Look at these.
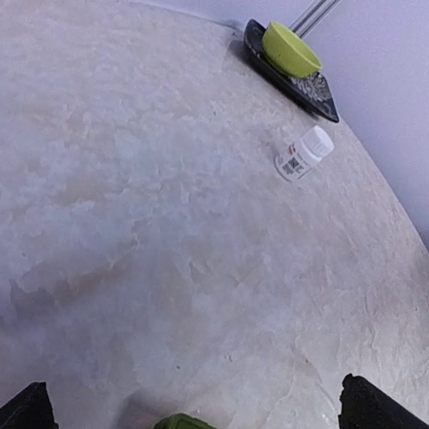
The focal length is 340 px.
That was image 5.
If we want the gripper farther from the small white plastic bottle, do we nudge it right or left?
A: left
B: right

A

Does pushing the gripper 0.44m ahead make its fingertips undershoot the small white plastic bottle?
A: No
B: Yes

A

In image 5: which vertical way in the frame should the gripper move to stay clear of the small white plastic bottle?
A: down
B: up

A

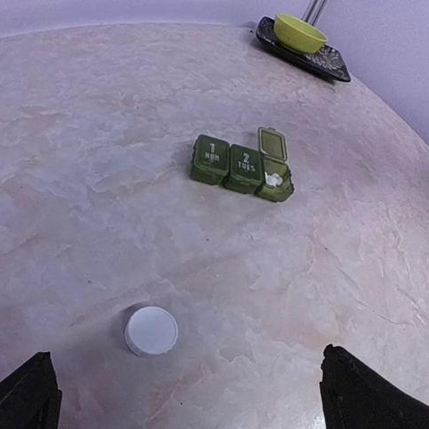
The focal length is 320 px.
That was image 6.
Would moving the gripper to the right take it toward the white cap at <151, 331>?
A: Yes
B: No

B

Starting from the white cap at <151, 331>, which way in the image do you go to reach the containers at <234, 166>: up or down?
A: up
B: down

A

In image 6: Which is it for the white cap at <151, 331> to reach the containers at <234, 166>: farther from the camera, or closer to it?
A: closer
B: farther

B

